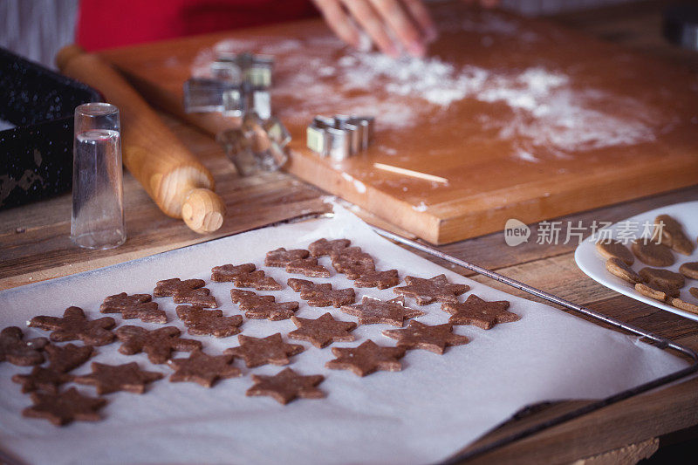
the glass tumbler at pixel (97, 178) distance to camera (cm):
97.3
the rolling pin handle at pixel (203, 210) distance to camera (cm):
99.5
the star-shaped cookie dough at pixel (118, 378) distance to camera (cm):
82.9
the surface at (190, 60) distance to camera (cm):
140.1
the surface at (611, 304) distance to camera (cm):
95.4
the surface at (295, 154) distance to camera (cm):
114.4
